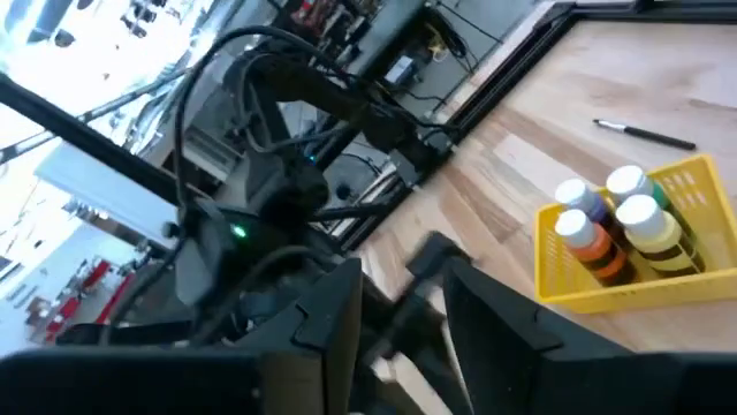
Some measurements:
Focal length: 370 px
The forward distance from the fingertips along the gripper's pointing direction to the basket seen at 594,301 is 0.18 m.
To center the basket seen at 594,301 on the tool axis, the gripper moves 0.19 m right and 0.14 m down.
